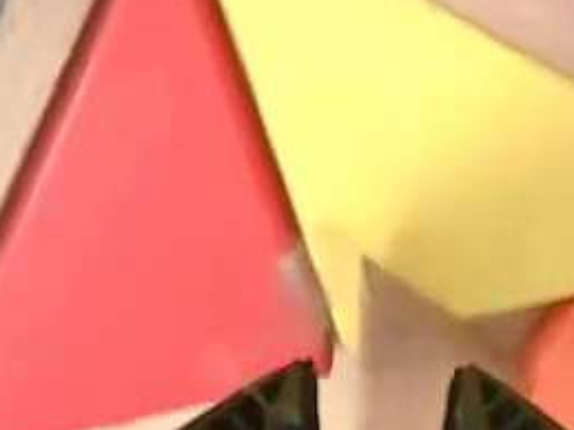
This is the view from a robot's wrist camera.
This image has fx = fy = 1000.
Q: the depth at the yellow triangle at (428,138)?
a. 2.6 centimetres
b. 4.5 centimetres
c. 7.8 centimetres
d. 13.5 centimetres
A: d.
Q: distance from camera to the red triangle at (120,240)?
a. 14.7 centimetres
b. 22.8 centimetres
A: a.
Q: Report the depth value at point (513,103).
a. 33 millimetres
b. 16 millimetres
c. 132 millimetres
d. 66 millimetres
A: c.
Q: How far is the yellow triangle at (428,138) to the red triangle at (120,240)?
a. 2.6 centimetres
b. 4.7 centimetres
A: b.
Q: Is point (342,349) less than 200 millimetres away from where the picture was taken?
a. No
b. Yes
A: b.
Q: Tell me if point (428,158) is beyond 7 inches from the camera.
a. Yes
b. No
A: b.
